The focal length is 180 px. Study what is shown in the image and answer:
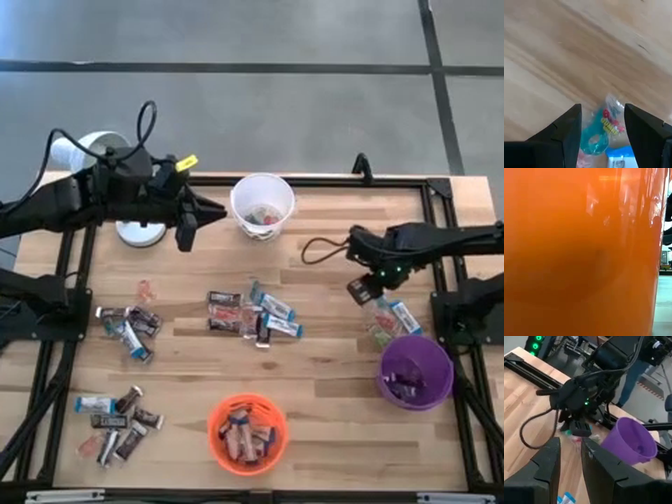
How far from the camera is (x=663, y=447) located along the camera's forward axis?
0.793 meters

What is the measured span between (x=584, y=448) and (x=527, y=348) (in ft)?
7.663

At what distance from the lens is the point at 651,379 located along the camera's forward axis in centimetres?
405.0

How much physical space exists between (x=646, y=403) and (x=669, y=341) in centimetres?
174.1

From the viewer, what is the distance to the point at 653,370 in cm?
413.4

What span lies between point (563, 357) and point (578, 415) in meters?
2.375

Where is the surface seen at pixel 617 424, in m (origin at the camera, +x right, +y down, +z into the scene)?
(0.084, 0.012, 0.565)

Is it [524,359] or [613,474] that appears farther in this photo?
[524,359]

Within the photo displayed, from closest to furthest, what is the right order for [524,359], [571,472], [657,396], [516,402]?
1. [571,472]
2. [516,402]
3. [524,359]
4. [657,396]

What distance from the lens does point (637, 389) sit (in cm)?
343.6

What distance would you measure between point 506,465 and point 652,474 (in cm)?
51.2

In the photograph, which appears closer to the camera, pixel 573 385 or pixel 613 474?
pixel 613 474

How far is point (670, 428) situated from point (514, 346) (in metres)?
2.427

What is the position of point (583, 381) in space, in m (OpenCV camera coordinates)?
(-0.011, -0.080, 0.377)

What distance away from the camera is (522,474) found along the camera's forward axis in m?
0.061

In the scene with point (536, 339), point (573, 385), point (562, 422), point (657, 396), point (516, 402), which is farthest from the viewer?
point (657, 396)

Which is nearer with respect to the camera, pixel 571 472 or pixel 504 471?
pixel 504 471

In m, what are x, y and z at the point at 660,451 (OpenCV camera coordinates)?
(0.280, 0.126, 0.773)

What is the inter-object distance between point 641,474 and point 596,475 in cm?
1.8

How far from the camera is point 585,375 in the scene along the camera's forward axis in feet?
1.243

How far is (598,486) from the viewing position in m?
0.077

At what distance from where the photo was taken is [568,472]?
0.499 metres

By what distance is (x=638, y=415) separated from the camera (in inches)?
111.35
